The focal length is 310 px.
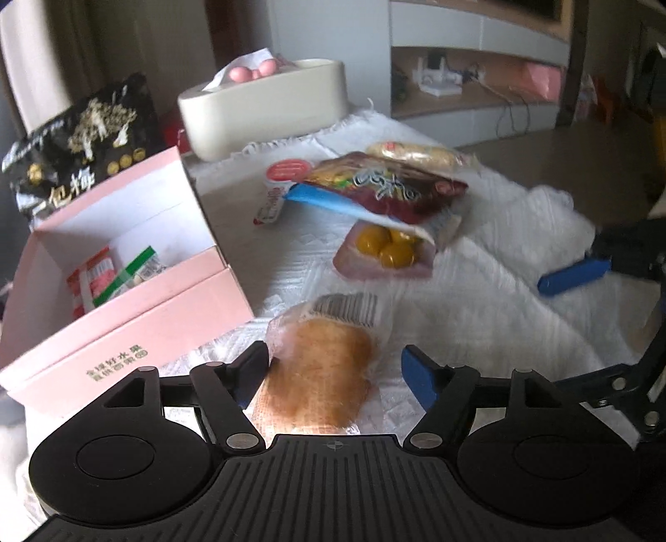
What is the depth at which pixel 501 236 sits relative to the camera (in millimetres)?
233

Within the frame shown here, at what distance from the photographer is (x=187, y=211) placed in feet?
0.974

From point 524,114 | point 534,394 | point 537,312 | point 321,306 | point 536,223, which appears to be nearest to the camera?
point 534,394

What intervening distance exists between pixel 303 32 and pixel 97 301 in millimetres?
990

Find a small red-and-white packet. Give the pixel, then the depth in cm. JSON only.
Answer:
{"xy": [279, 187], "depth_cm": 29.2}

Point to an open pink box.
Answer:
(124, 267)

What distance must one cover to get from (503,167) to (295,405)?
165.6cm

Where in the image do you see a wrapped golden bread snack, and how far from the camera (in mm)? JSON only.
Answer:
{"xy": [322, 362], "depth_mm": 123}

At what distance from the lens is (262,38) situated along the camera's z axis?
2.570 feet

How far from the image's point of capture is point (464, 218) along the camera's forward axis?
25.5 cm

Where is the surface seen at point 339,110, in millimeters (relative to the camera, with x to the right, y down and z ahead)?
(8, -238, 406)

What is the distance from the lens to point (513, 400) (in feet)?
0.229

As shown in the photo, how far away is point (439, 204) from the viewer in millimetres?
223

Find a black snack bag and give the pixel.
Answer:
(79, 141)

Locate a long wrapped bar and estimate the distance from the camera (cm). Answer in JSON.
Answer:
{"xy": [416, 154], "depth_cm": 31.2}

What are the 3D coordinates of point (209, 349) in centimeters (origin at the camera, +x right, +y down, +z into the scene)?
(-8.1, 4.8, 18.9)

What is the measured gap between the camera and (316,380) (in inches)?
4.72

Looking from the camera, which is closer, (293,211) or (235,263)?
(235,263)

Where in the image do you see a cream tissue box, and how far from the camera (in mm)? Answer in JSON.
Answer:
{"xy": [266, 109], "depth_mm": 352}

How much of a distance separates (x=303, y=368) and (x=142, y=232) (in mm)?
262

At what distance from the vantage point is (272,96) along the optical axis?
0.344 meters

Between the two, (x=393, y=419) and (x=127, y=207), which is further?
(x=127, y=207)

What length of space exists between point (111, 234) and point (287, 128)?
0.262 metres
